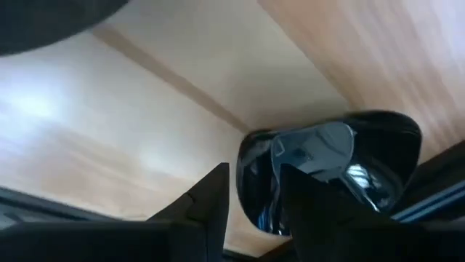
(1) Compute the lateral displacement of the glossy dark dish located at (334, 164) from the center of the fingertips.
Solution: 0.030 meters right
